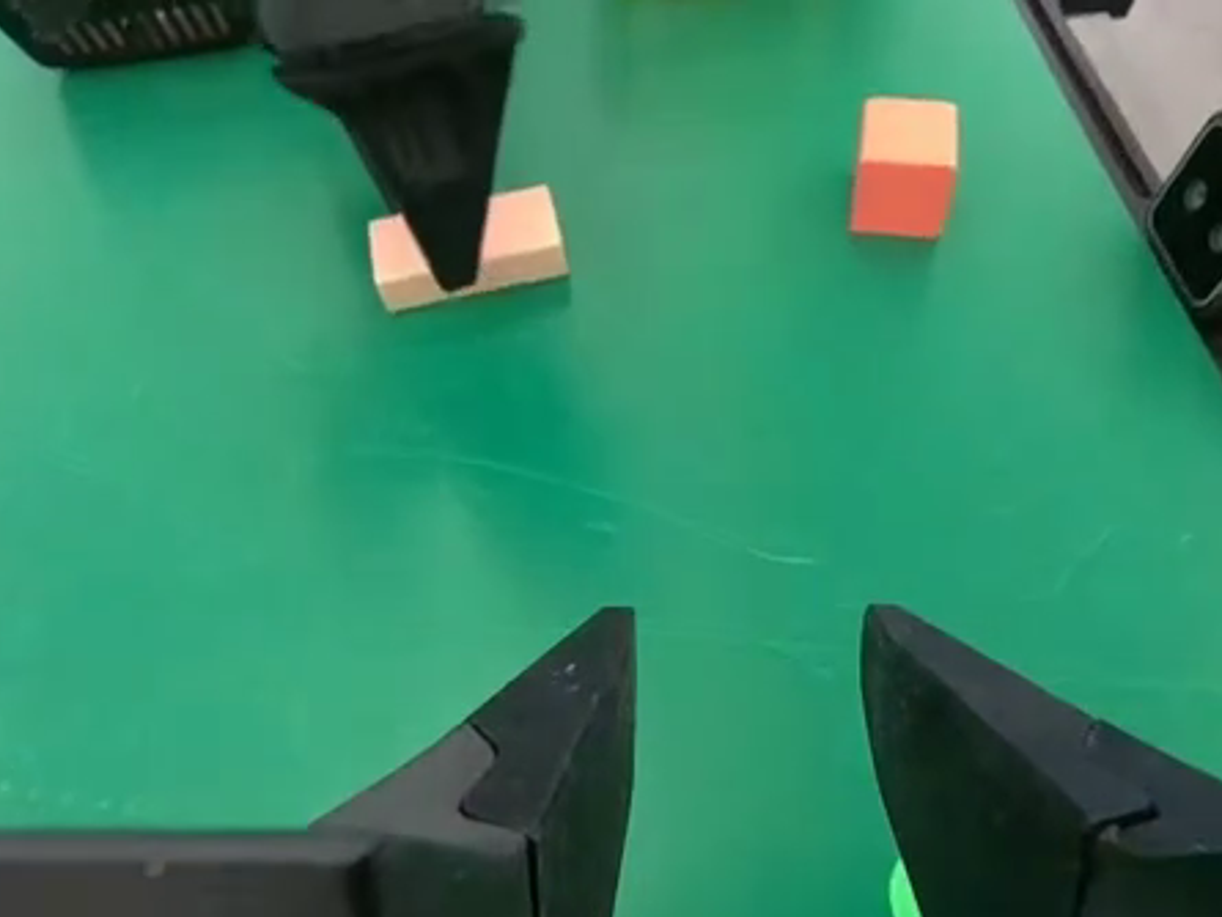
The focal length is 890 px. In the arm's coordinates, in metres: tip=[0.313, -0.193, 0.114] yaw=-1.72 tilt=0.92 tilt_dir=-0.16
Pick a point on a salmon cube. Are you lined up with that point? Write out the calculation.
Salmon cube: at (904, 166)
Going straight down, the gripper lands at: (707, 846)
Error right in the image ≈ 0.064 m
Error up in the image ≈ 0.189 m
Image right, in the arm's axes = (cos(yaw), sin(yaw)) = (cos(-1.72), sin(-1.72)) = (-0.149, -0.989)
Image up, in the arm's axes = (-sin(yaw), cos(yaw)) = (0.989, -0.149)
Move = error right * image right + error up * image up = 0.064 * (-0.149, -0.989) + 0.189 * (0.989, -0.149) = (0.177, -0.091) m
Target = tip + move = (0.313, -0.193) + (0.177, -0.091) = (0.490, -0.284) m
Distance to move = sqrt(0.177^2 + (-0.091)^2) = 0.199 m
Lined up (within 0.02 m)? 0.199 >= 0.02, so no
